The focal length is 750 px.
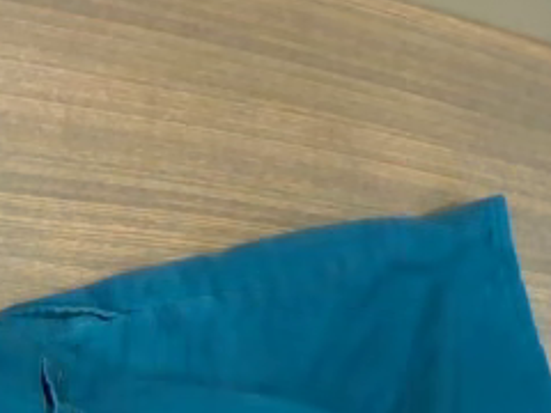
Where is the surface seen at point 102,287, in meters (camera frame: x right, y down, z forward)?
(-0.093, 0.044, 0.395)

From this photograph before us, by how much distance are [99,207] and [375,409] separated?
0.196m

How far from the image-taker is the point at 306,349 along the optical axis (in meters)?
0.415

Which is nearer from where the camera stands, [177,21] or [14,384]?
[14,384]

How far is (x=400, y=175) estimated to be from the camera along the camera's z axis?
1.735 ft

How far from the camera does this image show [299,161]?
1.650 feet

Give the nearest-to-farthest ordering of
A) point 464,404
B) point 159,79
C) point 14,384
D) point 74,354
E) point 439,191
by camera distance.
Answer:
point 14,384 < point 74,354 < point 464,404 < point 159,79 < point 439,191

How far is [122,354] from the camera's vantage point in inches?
14.77

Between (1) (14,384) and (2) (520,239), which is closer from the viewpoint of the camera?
(1) (14,384)

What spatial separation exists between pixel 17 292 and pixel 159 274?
76 mm

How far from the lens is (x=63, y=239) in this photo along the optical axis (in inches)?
16.30

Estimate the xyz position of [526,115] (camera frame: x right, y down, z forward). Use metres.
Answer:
(0.201, -0.071, 0.610)

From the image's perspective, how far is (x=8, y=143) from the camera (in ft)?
1.418

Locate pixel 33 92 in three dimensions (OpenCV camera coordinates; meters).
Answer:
(-0.146, -0.067, 0.456)

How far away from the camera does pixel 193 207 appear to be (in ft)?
1.493

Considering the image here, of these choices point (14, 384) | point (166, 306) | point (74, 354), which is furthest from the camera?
point (166, 306)

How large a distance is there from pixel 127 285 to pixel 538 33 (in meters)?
0.441

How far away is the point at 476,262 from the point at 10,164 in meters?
0.292

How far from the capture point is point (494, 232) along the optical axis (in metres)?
0.505

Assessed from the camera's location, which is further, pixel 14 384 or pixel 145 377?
pixel 145 377

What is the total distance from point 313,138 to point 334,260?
108 millimetres

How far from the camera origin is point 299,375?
0.407 metres

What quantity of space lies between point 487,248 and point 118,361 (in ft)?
0.840
